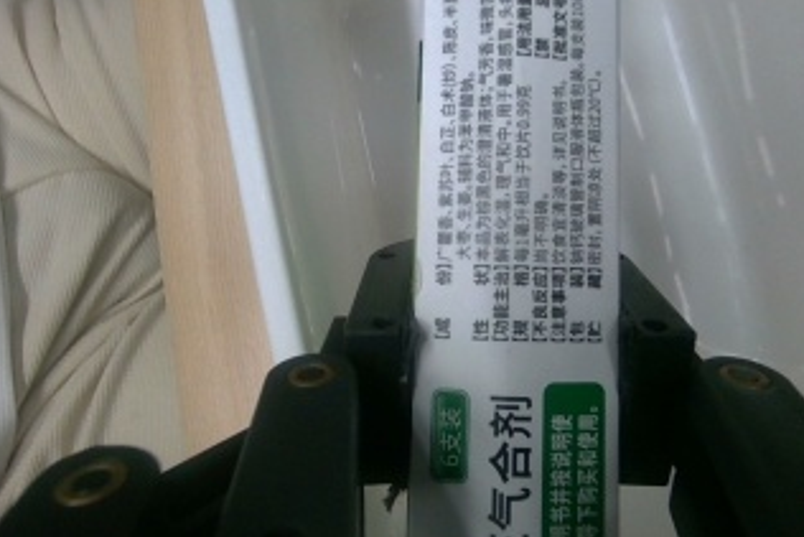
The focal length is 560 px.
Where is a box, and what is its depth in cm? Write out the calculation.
Location: (517, 146)
Edges: (415, 261), (616, 263)
Apparent size = √((616 - 415)² + (263 - 261)²) = 201 px
Real size ≈ 2.9 cm
Distance from the camera = focal length · real size / apparent size = 560 · 2.9 / 201 = 8.1 cm
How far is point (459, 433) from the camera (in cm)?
7.9
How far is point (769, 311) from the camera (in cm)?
24.5
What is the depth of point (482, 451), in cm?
7.8
